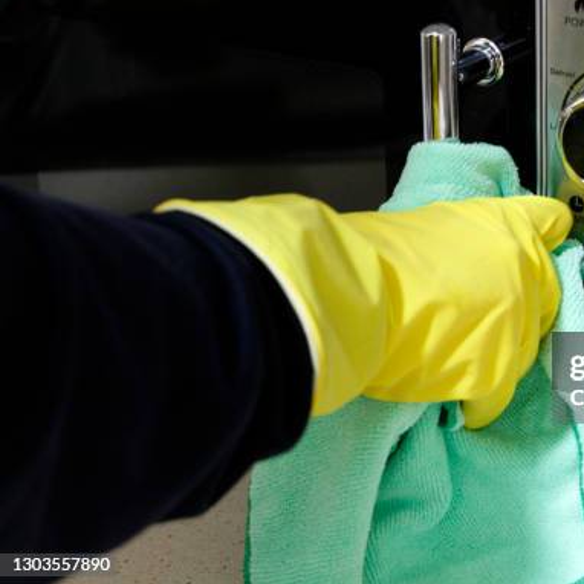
### What distance separates the yellow rubber glove from the camera?
32.5 inches.

### Give the range difference of point <133, 16> relative to point <341, 436>.
5.7 inches.

### Is point <572, 405> more than 80 inches from where the picture was taken? Write 1 for yes and 0 for no.
0

### Can you estimate how far point <572, 405> is from the yellow rubber glove at pixel <408, 292>?
5.0 inches.

### Guess how far point <372, 428> is from the lens.
34.2 inches.

### Find the distance between point <341, 436> and point <133, 16>.
10.5 inches.

